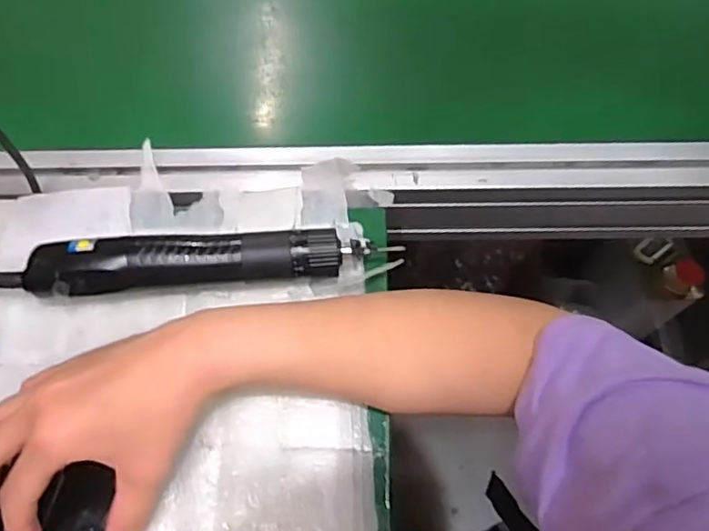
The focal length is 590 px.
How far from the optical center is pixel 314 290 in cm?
40.1

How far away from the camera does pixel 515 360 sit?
1.144ft

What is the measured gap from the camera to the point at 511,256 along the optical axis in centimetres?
107.4

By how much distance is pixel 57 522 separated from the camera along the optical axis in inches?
13.11

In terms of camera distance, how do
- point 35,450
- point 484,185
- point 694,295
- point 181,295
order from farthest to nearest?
1. point 694,295
2. point 484,185
3. point 181,295
4. point 35,450

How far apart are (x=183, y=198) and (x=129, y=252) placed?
74 millimetres

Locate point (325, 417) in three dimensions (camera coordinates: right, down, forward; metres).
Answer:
(-0.018, 0.094, 0.365)

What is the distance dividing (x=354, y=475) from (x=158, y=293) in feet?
0.576

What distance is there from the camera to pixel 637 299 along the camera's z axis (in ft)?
3.259

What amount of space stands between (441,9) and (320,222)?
0.764 metres

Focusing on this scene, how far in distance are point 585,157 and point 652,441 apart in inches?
11.01

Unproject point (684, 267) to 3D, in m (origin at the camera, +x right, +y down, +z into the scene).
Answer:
(0.556, 0.004, 0.994)

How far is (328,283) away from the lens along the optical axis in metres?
0.405

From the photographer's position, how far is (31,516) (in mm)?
308

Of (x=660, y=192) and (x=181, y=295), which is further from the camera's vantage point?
(x=660, y=192)

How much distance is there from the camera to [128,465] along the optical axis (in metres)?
0.305

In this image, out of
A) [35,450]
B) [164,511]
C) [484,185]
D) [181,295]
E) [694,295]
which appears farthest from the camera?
[694,295]

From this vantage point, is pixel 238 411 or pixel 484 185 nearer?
pixel 238 411

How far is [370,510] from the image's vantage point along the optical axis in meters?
0.343

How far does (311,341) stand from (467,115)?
0.906 m

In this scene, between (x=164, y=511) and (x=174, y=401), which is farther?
(x=164, y=511)

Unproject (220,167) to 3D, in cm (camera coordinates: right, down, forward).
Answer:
(-10.6, -7.8, 46.8)

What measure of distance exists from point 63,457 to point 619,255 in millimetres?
956
